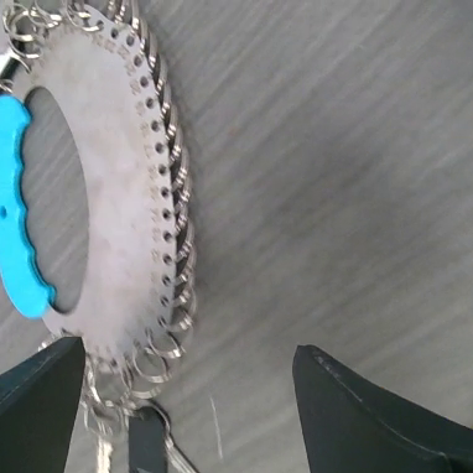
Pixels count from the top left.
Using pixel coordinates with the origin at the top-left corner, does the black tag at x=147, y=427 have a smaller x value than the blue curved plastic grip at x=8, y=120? no
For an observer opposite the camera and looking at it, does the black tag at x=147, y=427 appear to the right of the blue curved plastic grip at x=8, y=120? no
